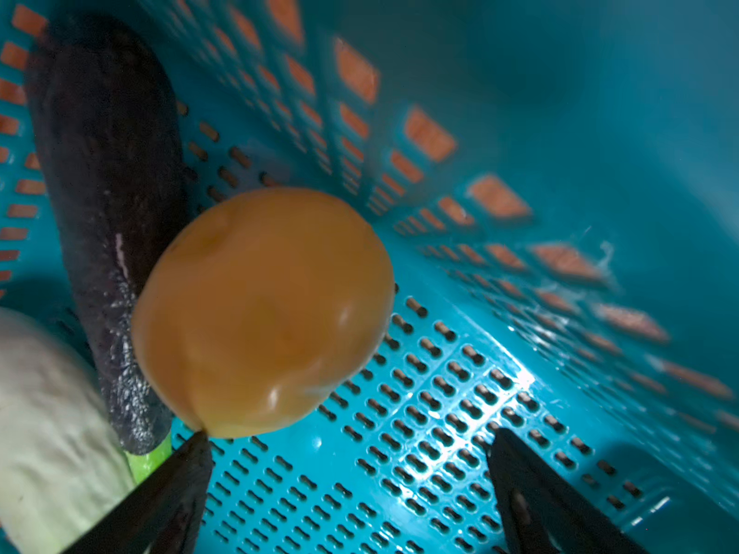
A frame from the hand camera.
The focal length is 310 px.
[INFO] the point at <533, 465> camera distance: 79 millimeters.
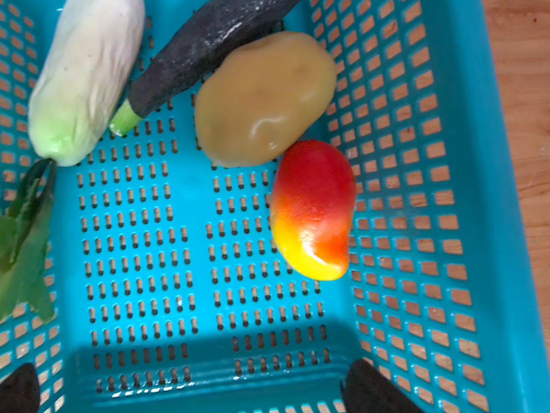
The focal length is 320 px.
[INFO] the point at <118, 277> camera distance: 211 millimeters.
